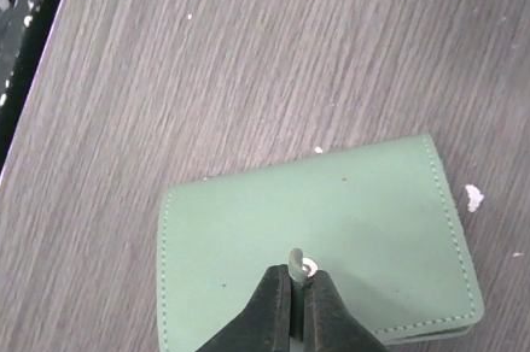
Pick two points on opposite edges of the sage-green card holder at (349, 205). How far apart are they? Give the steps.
Actual size ≈ 10.4 cm
Edge pixels: (157, 275), (463, 232)
Size in the image = sqrt((463 - 157)^2 + (275 - 232)^2) = 309 px
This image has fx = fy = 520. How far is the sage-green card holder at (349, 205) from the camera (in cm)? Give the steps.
Distance = focal length * actual size / size in the image = 520 * 10.4 / 309 = 17.5 cm
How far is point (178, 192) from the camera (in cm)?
19.9
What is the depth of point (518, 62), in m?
0.199
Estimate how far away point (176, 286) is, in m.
0.175
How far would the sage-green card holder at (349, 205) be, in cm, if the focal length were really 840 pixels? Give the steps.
Distance = focal length * actual size / size in the image = 840 * 10.4 / 309 = 28.3 cm
